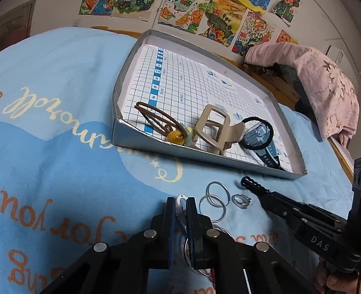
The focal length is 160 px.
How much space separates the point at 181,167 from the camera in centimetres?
16.4

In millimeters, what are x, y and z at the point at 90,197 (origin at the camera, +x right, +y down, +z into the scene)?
(-63, 34, 96)

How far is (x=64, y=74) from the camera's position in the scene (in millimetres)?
136

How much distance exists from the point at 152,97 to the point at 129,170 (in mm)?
105

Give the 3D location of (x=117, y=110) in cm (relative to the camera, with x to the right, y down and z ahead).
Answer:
(-5.4, -3.2, 12.9)

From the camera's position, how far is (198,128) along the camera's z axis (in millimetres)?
164

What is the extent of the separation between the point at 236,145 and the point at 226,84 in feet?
0.535

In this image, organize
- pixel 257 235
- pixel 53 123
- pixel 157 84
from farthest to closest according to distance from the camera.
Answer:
1. pixel 157 84
2. pixel 257 235
3. pixel 53 123

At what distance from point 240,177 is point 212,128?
0.077m

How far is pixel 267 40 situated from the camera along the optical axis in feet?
2.958

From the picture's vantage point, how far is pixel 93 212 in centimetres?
9.0

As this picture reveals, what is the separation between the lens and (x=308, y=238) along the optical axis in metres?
0.086

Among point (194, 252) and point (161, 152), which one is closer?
point (194, 252)

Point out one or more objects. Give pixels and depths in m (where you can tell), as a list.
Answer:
- brown hair clip (154, 117): 0.154 m
- pink cloth (321, 89)
- blue printed cloth (52, 162): 0.095 m
- white wavy charm (181, 204)

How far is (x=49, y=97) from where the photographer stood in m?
0.109

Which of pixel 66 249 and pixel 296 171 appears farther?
pixel 296 171

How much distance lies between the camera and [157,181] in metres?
0.138

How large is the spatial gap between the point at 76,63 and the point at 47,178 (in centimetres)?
15.4
